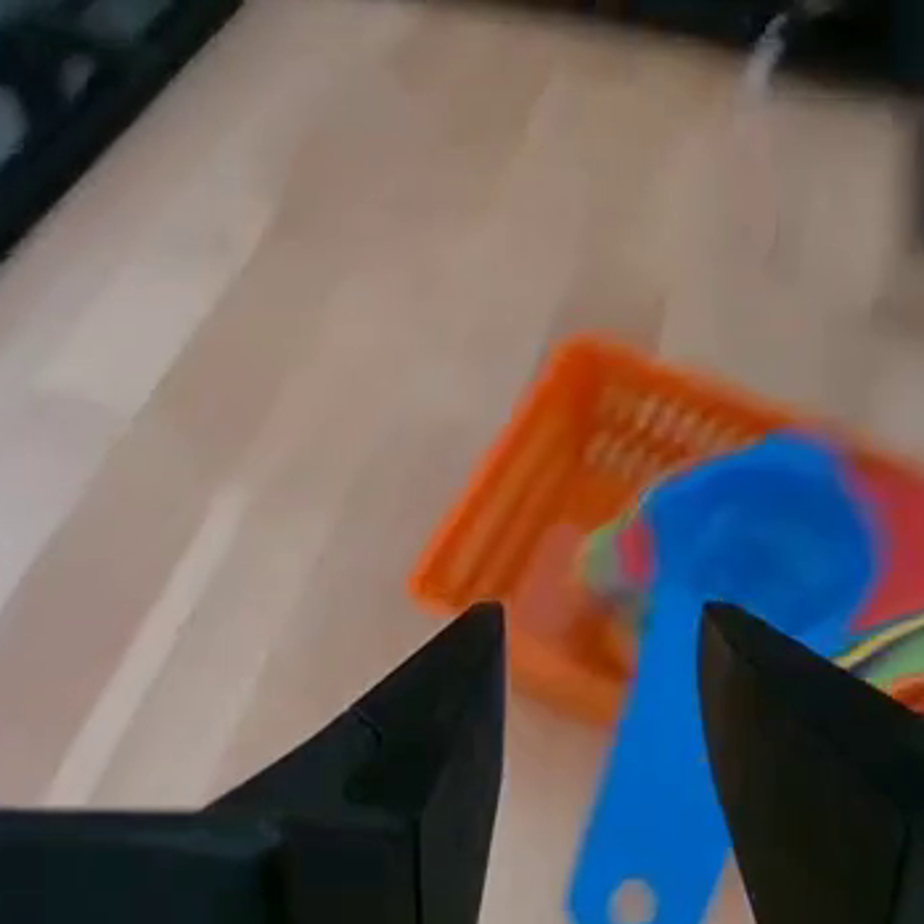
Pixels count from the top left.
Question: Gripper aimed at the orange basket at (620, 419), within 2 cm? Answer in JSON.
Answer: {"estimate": false}

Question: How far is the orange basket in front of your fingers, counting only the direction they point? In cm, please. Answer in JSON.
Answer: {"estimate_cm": 19.4}

